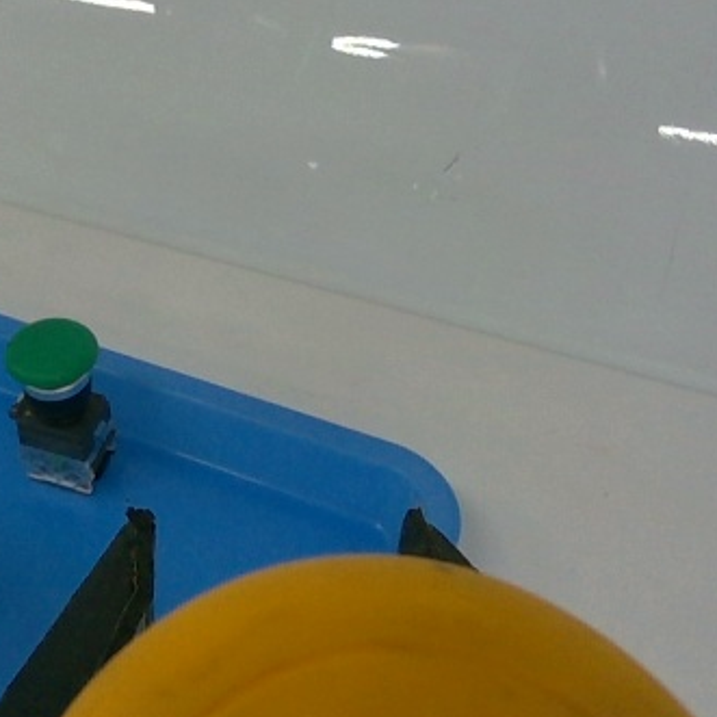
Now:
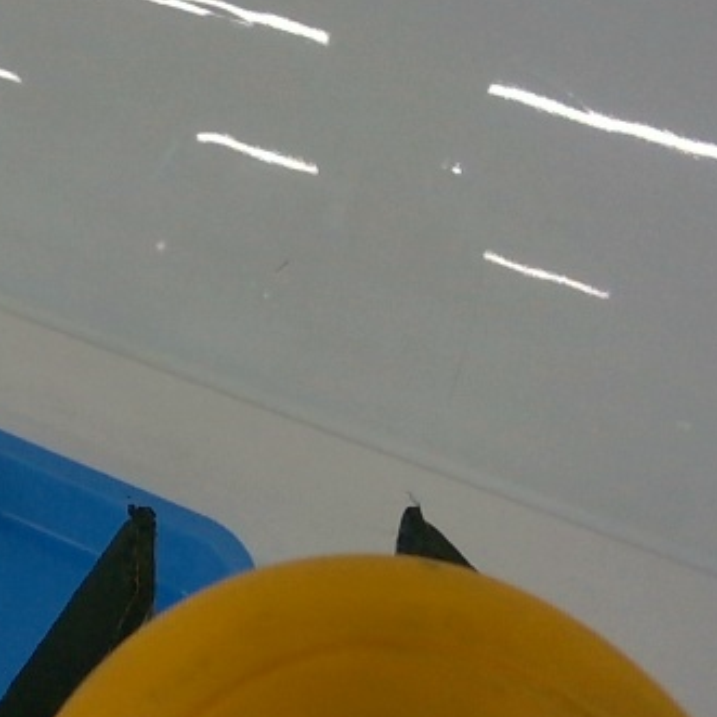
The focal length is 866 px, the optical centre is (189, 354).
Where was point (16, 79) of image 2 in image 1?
[145, 9]
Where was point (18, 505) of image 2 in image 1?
[190, 445]
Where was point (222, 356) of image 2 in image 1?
[383, 275]
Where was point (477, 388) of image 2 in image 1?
[677, 283]
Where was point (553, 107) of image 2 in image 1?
out of view
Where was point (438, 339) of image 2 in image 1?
[627, 232]
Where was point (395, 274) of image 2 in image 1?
[572, 165]
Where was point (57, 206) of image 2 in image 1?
[197, 136]
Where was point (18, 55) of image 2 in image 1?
out of view
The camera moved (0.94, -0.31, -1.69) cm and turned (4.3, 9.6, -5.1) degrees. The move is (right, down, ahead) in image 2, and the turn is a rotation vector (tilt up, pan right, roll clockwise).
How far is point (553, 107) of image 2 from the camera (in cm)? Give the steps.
In image 1: out of view, so can't triangulate
Estimated depth ≈ 45.7 cm
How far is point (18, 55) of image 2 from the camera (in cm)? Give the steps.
In image 1: out of view, so can't triangulate
Estimated depth ≈ 52.2 cm
